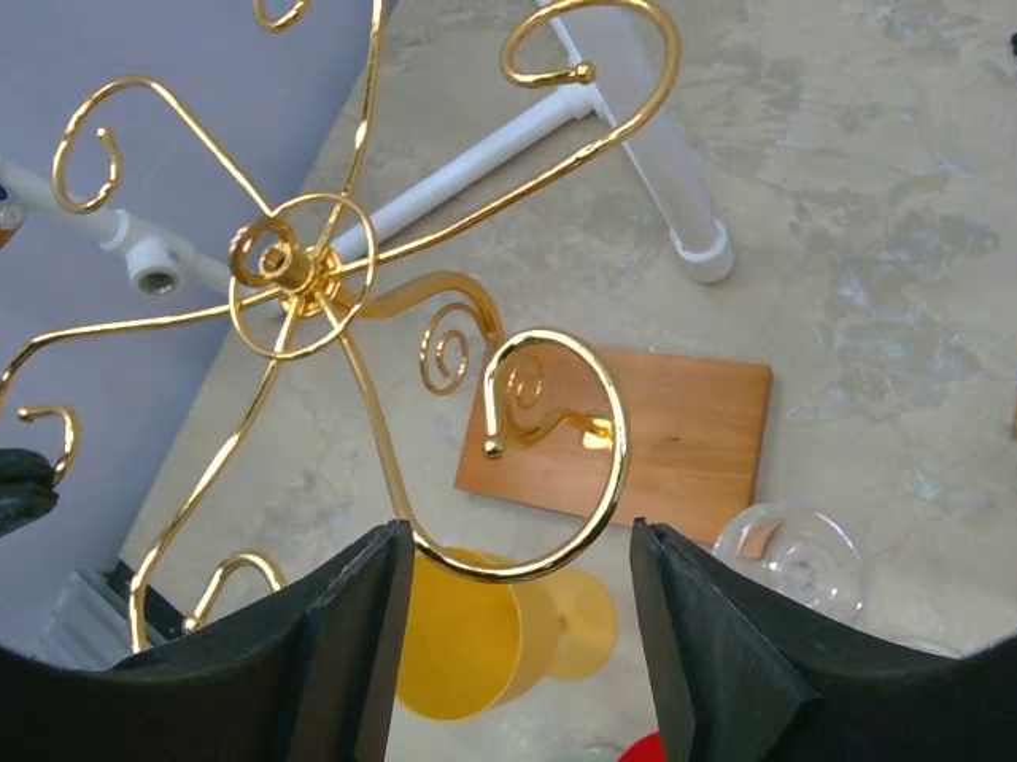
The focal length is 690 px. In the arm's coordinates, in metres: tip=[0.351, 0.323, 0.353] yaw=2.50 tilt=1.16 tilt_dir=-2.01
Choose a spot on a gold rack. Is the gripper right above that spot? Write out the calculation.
Gold rack: pixel (302, 277)
Where the gripper would land: (748, 574)
Error right in the picture ≈ -0.080 m
Error up in the picture ≈ 0.077 m
Picture right, in the arm's axes = (cos(yaw), sin(yaw)) = (cos(2.50), sin(2.50)) = (-0.801, 0.598)
Picture up, in the arm's axes = (-sin(yaw), cos(yaw)) = (-0.598, -0.801)
Move = error right × picture right + error up × picture up = -0.080 × (-0.801, 0.598) + 0.077 × (-0.598, -0.801) = (0.018, -0.110) m
Target = tip + move = (0.351, 0.323) + (0.018, -0.110) = (0.369, 0.213) m
Distance to move = √(0.018² + (-0.110)²) = 0.111 m
Lined up (within 0.02 m)? 0.111 ≥ 0.02, so no
